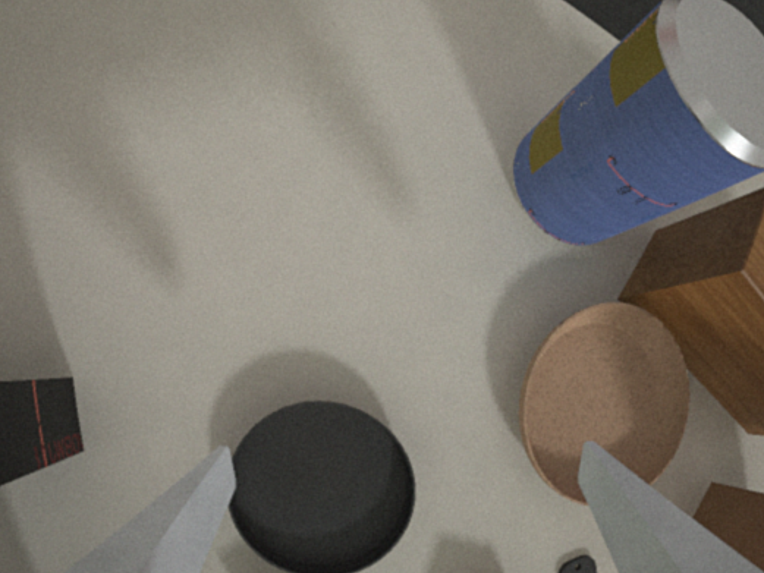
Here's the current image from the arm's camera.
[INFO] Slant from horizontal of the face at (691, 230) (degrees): 90
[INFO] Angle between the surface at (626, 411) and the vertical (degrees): 90
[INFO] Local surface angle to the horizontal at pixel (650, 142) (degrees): 90
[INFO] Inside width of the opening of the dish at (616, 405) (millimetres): 93
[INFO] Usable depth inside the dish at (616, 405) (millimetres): 16
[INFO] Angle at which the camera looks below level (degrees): 78
